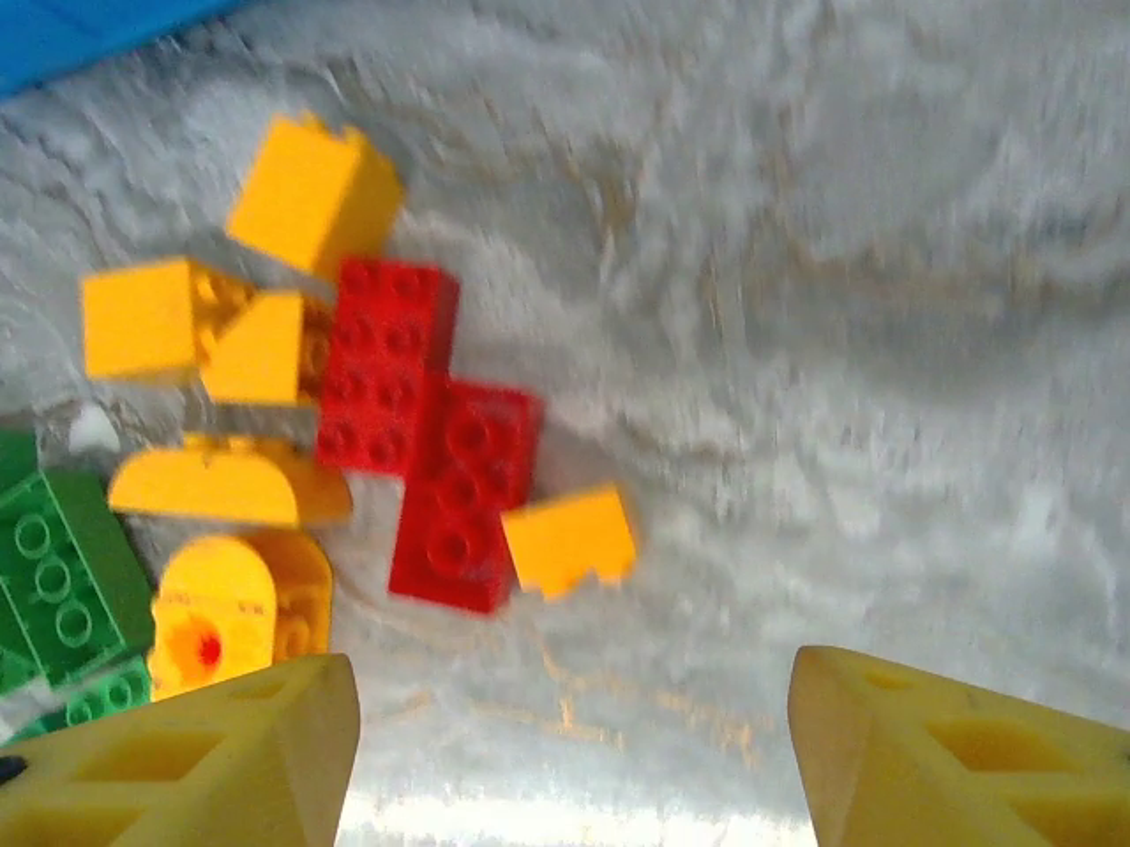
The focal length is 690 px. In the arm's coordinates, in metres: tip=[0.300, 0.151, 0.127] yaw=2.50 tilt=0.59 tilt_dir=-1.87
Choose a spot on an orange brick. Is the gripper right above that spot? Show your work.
Orange brick: pixel (569, 539)
Going straight down, the gripper lands at: (657, 583)
Offset right in the image: about -0.019 m
Offset up in the image: about 0.015 m
Image right, in the arm's axes = (cos(yaw), sin(yaw)) = (cos(2.50), sin(2.50)) = (-0.801, 0.598)
Image up, in the arm's axes = (-sin(yaw), cos(yaw)) = (-0.598, -0.801)
Move = offset right * image right + offset up * image up = -0.019 * (-0.801, 0.598) + 0.015 * (-0.598, -0.801) = (0.006, -0.023) m
New position = tip + move = (0.300, 0.151) + (0.006, -0.023) = (0.306, 0.128) m
Distance to move = sqrt(0.006^2 + (-0.023)^2) = 0.024 m
Lined up (within 0.02 m)? 0.024 >= 0.02, so no
